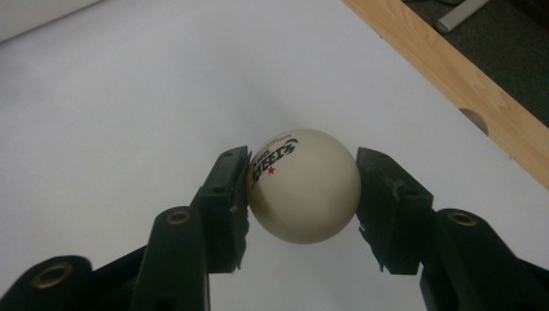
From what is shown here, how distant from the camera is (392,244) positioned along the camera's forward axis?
2.97 inches

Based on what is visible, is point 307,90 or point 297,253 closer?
point 297,253

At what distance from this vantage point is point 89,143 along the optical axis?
256mm

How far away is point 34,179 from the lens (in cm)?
24.0

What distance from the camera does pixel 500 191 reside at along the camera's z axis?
30.0cm

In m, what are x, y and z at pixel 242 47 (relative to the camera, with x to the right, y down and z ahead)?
(-0.035, -0.120, 0.313)

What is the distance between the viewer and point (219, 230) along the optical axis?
7.6 centimetres

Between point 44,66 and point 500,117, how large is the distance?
0.520 metres

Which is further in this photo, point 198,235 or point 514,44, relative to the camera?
point 514,44

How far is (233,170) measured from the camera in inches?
3.47

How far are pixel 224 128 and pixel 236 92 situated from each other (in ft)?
0.141

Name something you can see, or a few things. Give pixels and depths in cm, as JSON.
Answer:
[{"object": "white ball", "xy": [302, 185], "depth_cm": 8.5}]

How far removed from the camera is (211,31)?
0.314 meters

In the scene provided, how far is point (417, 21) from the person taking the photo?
15.32 inches

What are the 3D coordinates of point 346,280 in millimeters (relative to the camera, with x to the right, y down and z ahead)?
(64, 111, 249)

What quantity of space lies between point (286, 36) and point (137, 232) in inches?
10.13

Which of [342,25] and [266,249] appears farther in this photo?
[342,25]

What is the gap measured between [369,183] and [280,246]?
0.591 ft
